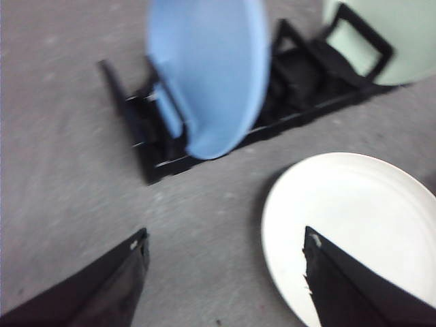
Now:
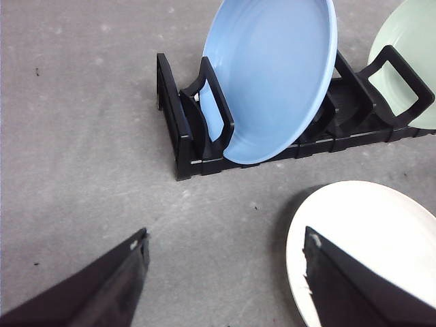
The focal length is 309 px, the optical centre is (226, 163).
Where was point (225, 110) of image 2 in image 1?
[179, 109]
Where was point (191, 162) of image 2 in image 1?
[156, 166]
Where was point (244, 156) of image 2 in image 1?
[208, 150]
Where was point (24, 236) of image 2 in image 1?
[5, 269]
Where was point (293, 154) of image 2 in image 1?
[261, 137]
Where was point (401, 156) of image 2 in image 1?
[373, 116]
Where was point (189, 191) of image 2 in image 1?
[161, 194]
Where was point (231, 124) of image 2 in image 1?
[188, 121]
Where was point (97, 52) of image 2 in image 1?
[47, 66]
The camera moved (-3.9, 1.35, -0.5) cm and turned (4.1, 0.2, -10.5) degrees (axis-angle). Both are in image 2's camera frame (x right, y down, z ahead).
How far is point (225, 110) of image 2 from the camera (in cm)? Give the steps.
Match in image 1: (179, 109)
Lens distortion: small
With the camera's turn undone = (179, 109) rotated by (-4.1, -0.2, 10.5) degrees = (187, 124)
Shift in x = 187 − 225 = -38 px
Pixels from centre = 187 − 226 = -39 px
Depth = (focal length × move right − pixels from centre × move ahead) / shift = (309 × (-3.9) − (-39) × (-0.5)) / (-38) = (-1205.1 − 19.5) / (-38) = -1224.6 / (-38) = 32.2 cm
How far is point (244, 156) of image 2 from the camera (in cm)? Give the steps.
Match in image 1: (208, 150)
Lens distortion: small
With the camera's turn undone = (208, 150) rotated by (-4.1, -0.2, 10.5) degrees = (208, 169)
Shift in x = 208 − 244 = -36 px
Pixels from centre = 208 − 226 = -18 px
Depth = (focal length × move right − pixels from centre × move ahead) / shift = (309 × (-3.9) − (-18) × (-0.5)) / (-36) = (-1205.1 − 9) / (-36) = -1214.1 / (-36) = 33.7 cm
